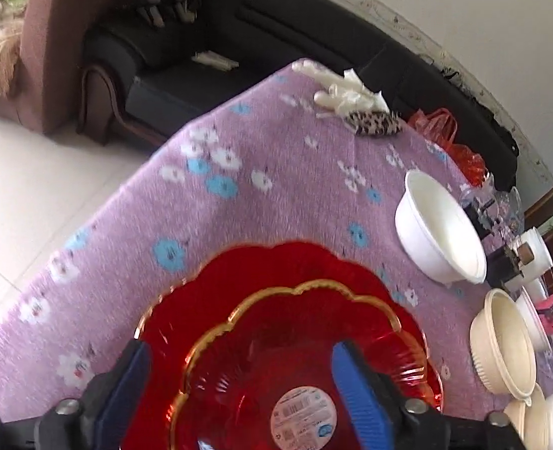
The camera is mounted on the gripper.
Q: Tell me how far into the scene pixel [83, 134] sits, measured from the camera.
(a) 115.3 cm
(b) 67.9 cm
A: (a)
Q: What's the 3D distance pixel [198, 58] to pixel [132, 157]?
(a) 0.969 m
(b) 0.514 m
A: (b)
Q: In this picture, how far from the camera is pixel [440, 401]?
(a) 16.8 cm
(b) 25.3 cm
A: (a)
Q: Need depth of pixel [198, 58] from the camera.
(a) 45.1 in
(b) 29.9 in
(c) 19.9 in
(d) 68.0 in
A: (a)
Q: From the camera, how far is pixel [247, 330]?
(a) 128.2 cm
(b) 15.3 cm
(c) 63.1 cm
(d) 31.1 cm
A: (b)
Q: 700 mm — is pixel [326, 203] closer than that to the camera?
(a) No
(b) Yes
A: (b)
